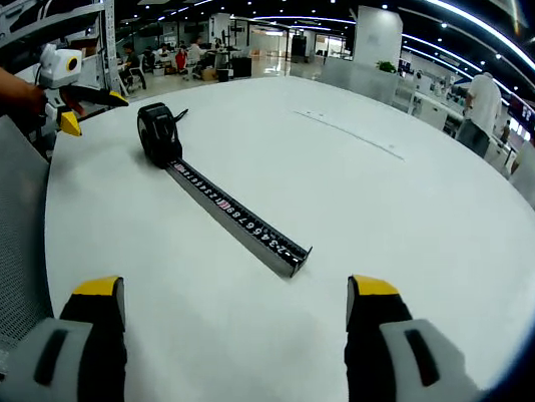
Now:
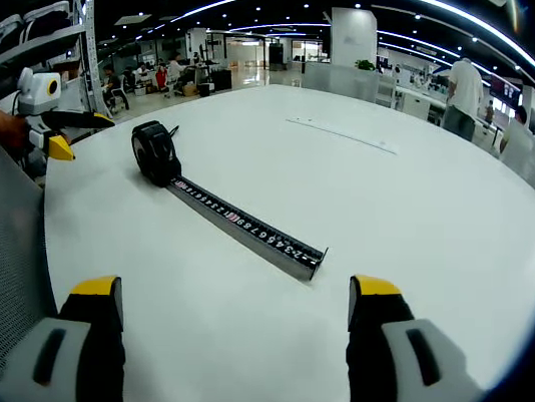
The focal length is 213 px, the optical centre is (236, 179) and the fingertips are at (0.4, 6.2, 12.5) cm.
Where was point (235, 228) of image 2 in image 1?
[225, 215]
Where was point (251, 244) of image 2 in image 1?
[238, 234]
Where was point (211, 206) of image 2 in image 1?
[205, 191]
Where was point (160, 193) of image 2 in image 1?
[160, 175]
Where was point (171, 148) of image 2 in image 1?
[174, 131]
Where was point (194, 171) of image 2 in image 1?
[198, 155]
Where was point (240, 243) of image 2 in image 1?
[228, 231]
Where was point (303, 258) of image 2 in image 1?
[286, 254]
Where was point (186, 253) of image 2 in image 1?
[175, 235]
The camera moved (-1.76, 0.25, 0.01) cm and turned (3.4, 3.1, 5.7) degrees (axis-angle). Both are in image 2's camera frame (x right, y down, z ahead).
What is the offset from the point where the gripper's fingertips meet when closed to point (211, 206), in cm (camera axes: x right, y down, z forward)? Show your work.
In image 1: (205, 191)
Lens distortion: small
With the camera's turn undone = (205, 191) rotated by (-3.4, -3.1, -5.7) degrees = (195, 208)
Parallax in x = 195 - 211 = -16 px
Pixels from centre = 195 - 236 = -41 px
Depth = (focal length * move right - pixels from centre * move ahead) / parallax = (213 * (-1.76) - (-41) * 0.01) / (-16) = (-374.88 - (-0.41)) / (-16) = -374.47 / (-16) = 23.4 cm
Right of the camera = (x - centre x) * depth / focal length = (211 - 236) * 23.4 / 213 = -2.7 cm
Down from the camera = (y - centre y) * depth / focal length = (206 - 179) * 23.4 / 213 = 3.0 cm
Offset = (right, down, depth) - fingertips = (-2.7, 3.0, 23.4) - (0.4, 6.2, 12.5) = (-3.1, -3.2, 10.9) cm
Is that point where the fingertips would close? no
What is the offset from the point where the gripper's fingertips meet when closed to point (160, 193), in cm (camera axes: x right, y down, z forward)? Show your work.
In image 1: (160, 175)
Lens distortion: small
With the camera's turn undone = (160, 175) rotated by (-3.4, -3.1, -5.7) degrees = (147, 196)
Parallax in x = 147 - 160 = -13 px
Pixels from centre = 147 - 236 = -89 px
Depth = (focal length * move right - pixels from centre * move ahead) / parallax = (213 * (-1.76) - (-89) * 0.01) / (-13) = (-374.88 - (-0.89)) / (-13) = -373.99 / (-13) = 28.8 cm
Right of the camera ~ -10.8 cm
Down from the camera ~ 2.0 cm
Offset = (right, down, depth) - fingertips = (-10.8, 2.0, 28.8) - (0.4, 6.2, 12.5) = (-11.2, -4.2, 16.3) cm
Is that point where the fingertips would close? no
